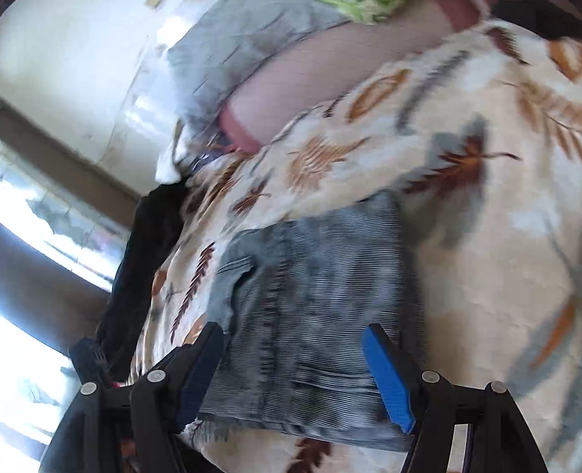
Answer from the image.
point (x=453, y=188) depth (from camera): 7.4 inches
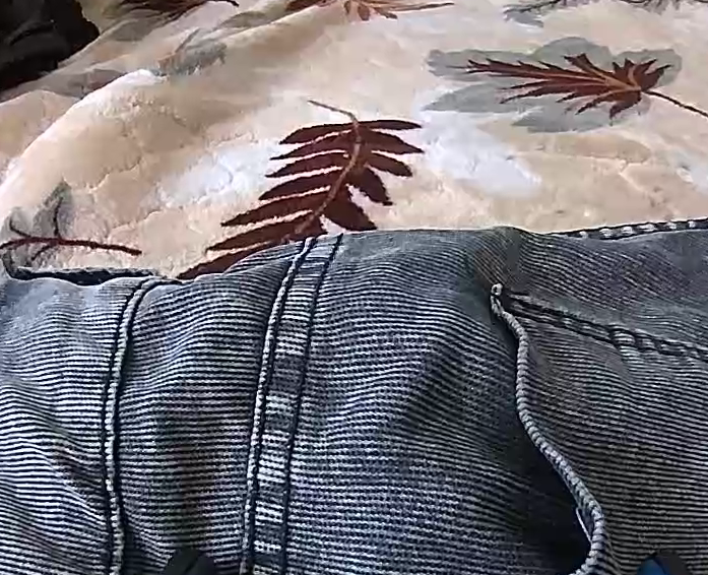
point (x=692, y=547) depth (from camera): 3.9 inches
